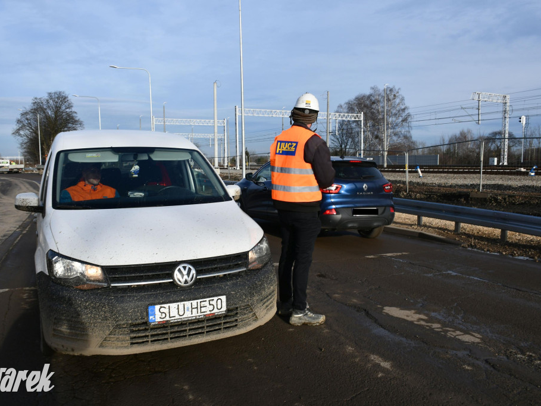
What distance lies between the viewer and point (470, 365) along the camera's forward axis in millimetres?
3510

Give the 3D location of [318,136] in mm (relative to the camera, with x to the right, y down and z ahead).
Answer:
(411, -573, 4116)

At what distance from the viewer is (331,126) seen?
6589cm

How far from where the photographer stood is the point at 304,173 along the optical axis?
4.20 m

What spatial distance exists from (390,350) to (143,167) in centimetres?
281

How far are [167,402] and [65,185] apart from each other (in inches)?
88.4

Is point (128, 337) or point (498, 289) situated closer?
point (128, 337)

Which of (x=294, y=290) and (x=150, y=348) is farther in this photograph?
(x=294, y=290)

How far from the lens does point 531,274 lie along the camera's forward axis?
20.5 ft

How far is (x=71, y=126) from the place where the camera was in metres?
65.0

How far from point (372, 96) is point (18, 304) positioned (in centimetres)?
6716

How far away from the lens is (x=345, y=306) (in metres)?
4.85

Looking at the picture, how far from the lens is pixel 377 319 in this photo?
14.7 ft

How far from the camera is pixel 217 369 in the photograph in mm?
3469

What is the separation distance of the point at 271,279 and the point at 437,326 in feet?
5.46

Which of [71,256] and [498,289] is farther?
[498,289]

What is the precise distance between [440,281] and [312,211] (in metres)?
2.52

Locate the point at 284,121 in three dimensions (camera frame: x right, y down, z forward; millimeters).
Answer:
(1744, -10474, 60910)

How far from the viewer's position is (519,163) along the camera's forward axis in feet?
150

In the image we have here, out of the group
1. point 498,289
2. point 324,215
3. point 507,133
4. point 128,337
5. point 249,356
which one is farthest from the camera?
point 507,133

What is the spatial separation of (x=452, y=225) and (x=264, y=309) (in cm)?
864

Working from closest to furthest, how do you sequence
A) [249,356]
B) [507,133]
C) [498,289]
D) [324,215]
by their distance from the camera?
[249,356] → [498,289] → [324,215] → [507,133]

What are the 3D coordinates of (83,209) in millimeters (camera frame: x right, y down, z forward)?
(-1539, 51, 3894)
